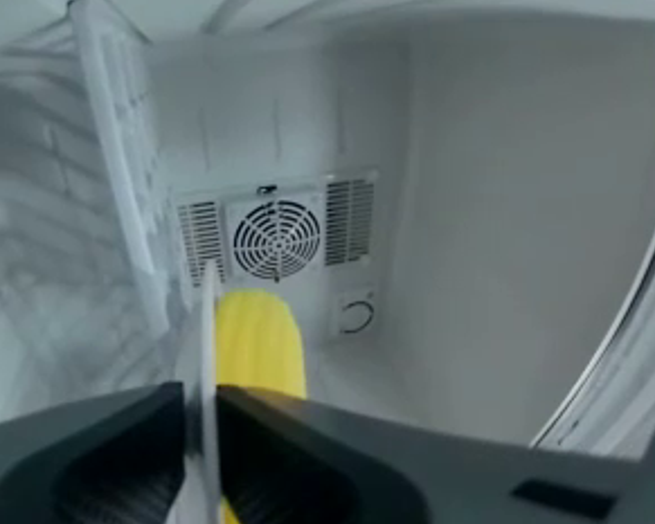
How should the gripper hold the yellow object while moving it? Keep a firm but gentle grip around its sides and move it slowly so it doesn't slip or get crushed.
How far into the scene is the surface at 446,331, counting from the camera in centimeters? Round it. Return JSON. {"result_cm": 33}
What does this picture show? A dark gripper holds a yellow ridged object inside a white, mostly empty compartment that looks like a fridge or freezer, with vents on the back wall.
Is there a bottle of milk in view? No, there isn't one.
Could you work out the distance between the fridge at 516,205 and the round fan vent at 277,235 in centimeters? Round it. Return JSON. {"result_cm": 19}
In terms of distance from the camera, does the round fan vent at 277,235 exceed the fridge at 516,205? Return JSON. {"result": true}
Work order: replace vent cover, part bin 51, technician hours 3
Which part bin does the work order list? The work order lists part bin 51.
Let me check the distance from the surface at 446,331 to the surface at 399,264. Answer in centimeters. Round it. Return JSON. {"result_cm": 9}
